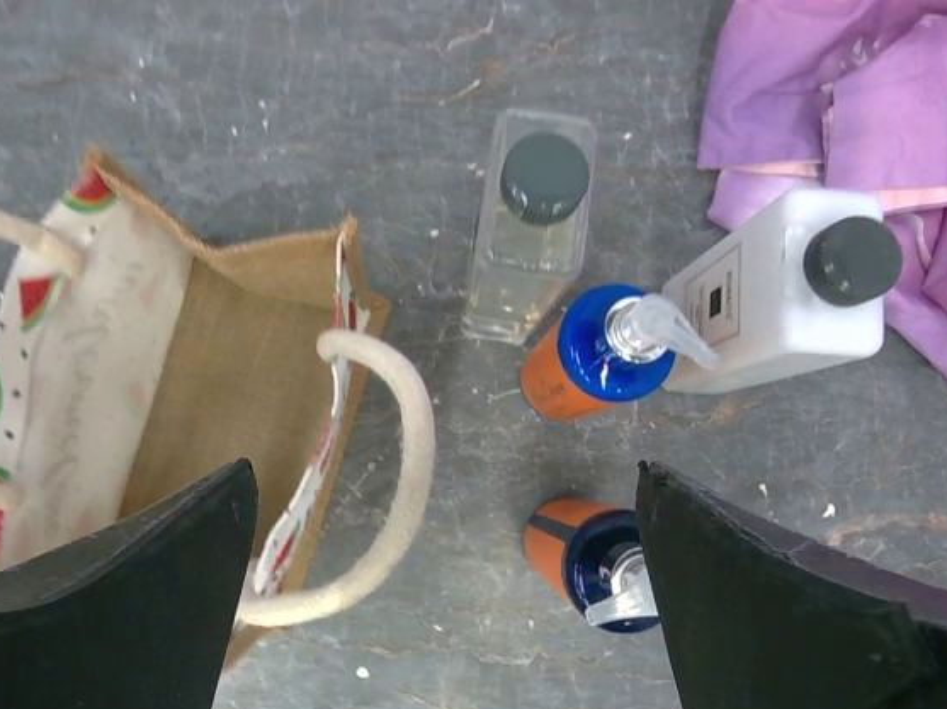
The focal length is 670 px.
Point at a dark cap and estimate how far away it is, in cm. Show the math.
Position in the image: (854, 259)
Endpoints: (833, 223), (871, 298)
Apparent size = √((871 − 833)² + (298 − 223)²) = 84 px
Actual size ≈ 3.4 cm
Distance = focal length × actual size ÷ apparent size = 670 × 3.4 ÷ 84 = 27.1 cm
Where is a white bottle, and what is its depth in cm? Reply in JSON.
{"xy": [782, 298], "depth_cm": 28.7}
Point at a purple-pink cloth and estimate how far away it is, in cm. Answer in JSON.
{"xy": [850, 94], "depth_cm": 41.4}
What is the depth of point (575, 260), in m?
0.287
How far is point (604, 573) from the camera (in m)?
0.277
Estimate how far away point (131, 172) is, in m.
0.441
